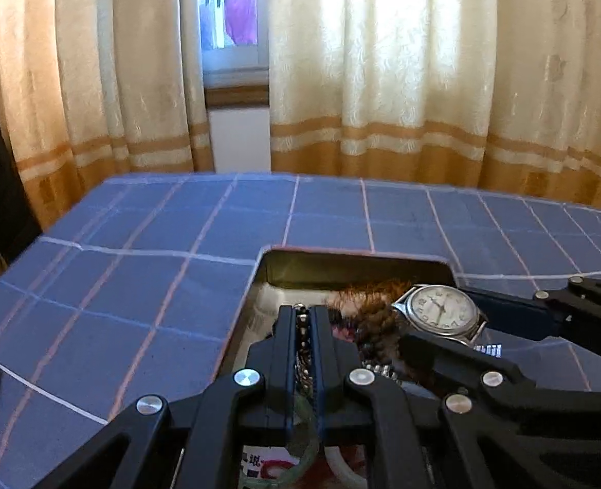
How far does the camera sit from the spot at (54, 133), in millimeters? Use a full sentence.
The camera is separated from the spot at (54, 133) by 676 mm.
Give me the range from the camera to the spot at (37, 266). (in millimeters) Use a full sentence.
The spot at (37, 266) lies at roughly 273 mm from the camera.
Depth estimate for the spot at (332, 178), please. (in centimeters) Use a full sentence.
The estimated depth of the spot at (332, 178) from the camera is 43.5 cm.
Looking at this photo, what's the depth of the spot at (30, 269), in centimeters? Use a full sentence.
The camera is separated from the spot at (30, 269) by 26.6 cm.
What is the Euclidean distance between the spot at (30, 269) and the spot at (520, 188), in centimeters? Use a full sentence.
The direct distance between the spot at (30, 269) and the spot at (520, 188) works out to 104.2 cm.
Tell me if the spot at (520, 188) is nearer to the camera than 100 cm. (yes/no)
yes
